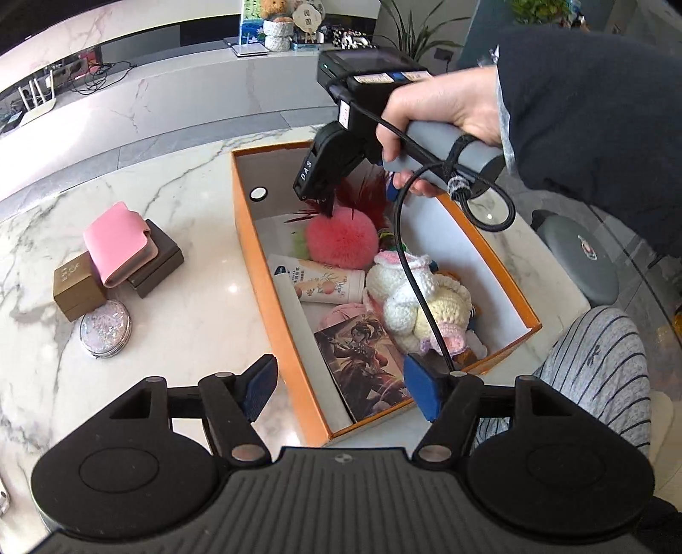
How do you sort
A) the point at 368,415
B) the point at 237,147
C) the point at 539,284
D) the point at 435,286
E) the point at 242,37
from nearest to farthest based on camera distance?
the point at 368,415 → the point at 435,286 → the point at 539,284 → the point at 237,147 → the point at 242,37

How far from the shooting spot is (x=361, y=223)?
341 millimetres

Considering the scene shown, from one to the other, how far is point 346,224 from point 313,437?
8.52 inches

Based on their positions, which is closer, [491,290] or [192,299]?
[491,290]

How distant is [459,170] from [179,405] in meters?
0.194

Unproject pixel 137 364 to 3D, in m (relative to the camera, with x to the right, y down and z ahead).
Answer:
(-0.214, 0.084, 0.275)

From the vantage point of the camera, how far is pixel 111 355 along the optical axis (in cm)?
27.0

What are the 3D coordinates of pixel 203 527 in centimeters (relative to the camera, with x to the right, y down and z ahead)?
(-2.2, 3.9, 3.6)

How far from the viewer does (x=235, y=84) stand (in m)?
1.153

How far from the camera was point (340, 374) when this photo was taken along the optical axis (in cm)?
24.2

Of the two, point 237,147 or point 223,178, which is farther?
point 237,147

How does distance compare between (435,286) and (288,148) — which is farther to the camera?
(288,148)

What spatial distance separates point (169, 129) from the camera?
45.99 inches

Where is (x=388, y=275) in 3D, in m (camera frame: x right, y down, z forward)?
(0.043, -0.008, 0.295)

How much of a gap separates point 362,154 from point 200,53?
146.4 centimetres

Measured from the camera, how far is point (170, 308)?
0.318m

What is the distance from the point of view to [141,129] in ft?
3.555

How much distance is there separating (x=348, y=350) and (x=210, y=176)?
1.193ft

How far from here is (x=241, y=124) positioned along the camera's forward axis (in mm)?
1264

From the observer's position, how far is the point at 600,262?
51.8 centimetres

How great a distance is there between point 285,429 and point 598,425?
0.876 feet

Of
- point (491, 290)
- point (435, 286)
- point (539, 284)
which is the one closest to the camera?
point (435, 286)

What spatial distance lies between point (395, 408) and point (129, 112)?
1.479 m
